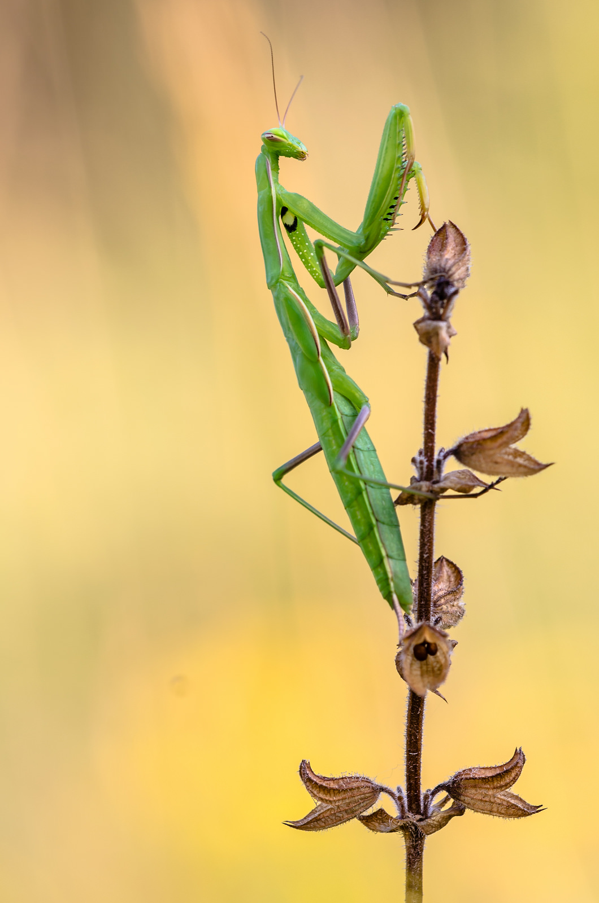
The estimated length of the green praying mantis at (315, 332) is 0.06 m.
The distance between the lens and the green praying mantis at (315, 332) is 0.10 m.
